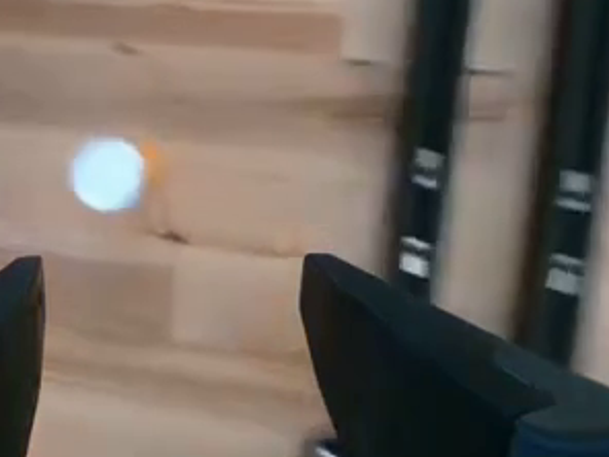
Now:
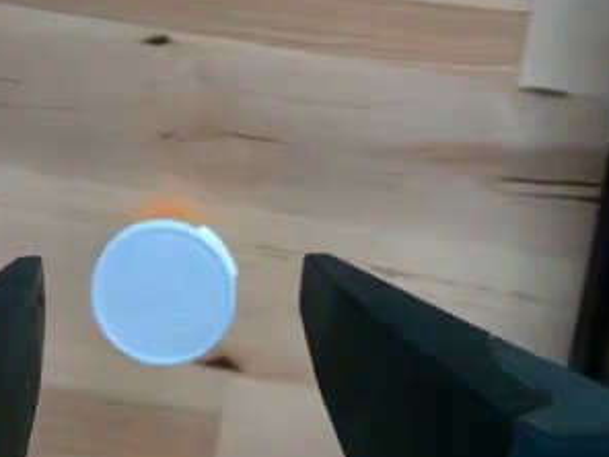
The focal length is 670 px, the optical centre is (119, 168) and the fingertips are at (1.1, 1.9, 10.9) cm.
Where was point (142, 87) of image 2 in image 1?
[117, 76]
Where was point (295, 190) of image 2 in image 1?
[210, 130]
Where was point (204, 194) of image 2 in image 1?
[158, 136]
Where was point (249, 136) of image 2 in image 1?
[181, 100]
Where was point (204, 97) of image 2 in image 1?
[154, 79]
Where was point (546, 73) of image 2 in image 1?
[356, 50]
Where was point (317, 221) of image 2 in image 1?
[225, 148]
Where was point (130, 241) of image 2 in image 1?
[116, 167]
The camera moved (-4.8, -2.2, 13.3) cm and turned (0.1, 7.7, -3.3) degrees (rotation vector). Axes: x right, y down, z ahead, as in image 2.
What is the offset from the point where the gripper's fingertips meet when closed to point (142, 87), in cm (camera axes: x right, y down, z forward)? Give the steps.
Same point in image 1: (117, 76)
Lens distortion: small
With the camera's turn undone = (117, 76) rotated by (-0.1, -7.7, 3.3) degrees = (32, 74)
Parallax in x = 32 - 142 = -110 px
Pixels from centre = 32 - 119 = -87 px
Depth = (focal length * move right - pixels from centre * move ahead) / parallax = (670 * (-4.8) - (-87) * 13.3) / (-110) = (-3216 - (-1157.1)) / (-110) = -2058.9 / (-110) = 18.7 cm
Right of the camera = (x - centre x) * depth / focal length = (142 - 119) * 18.7 / 670 = 0.6 cm
Down from the camera = (y - centre y) * depth / focal length = (87 - 168) * 18.7 / 670 = -2.3 cm
Offset = (right, down, depth) - fingertips = (0.6, -2.3, 18.7) - (1.1, 1.9, 10.9) = (-0.5, -4.2, 7.8) cm
Between the fingers? no
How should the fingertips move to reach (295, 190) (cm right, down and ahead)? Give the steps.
Same point in image 1: (210, 130)
Lens distortion: small
With the camera's turn undone = (210, 130) rotated by (-0.1, -7.7, 3.3) degrees = (121, 134)
Parallax in x = 121 - 295 = -174 px
Pixels from centre = 121 - 119 = 2 px
Depth = (focal length * move right - pixels from centre * move ahead) / parallax = (670 * (-4.8) - 2 * 13.3) / (-174) = (-3216 - 26.6) / (-174) = -3242.6 / (-174) = 18.6 cm
Right of the camera = (x - centre x) * depth / focal length = (295 - 119) * 18.6 / 670 = 4.9 cm
Down from the camera = (y - centre y) * depth / focal length = (190 - 168) * 18.6 / 670 = 0.6 cm
Offset = (right, down, depth) - fingertips = (4.9, 0.6, 18.6) - (1.1, 1.9, 10.9) = (3.8, -1.3, 7.7) cm
Between the fingers? no
